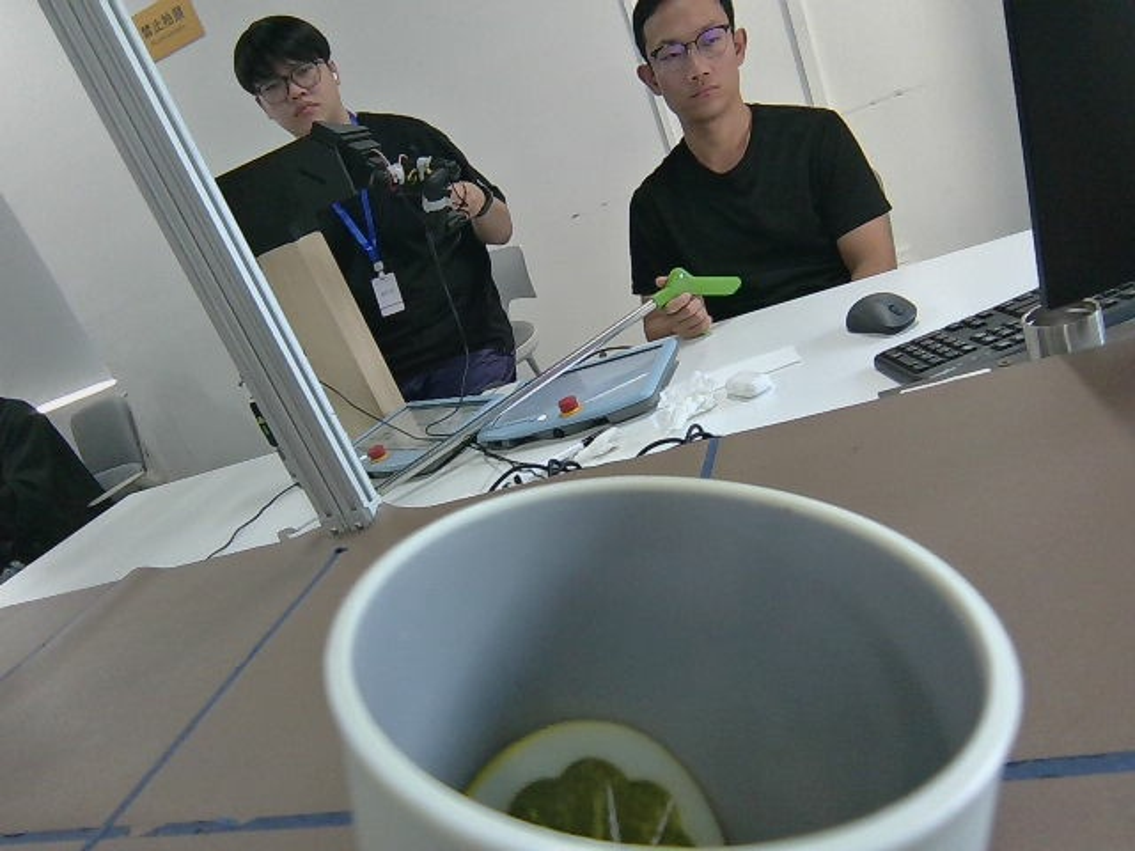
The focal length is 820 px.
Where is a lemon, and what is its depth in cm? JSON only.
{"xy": [586, 779], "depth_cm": 13.8}
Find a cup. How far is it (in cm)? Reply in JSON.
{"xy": [813, 663], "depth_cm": 13.3}
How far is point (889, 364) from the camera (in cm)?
97.8
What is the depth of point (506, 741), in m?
0.142
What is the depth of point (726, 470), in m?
0.698
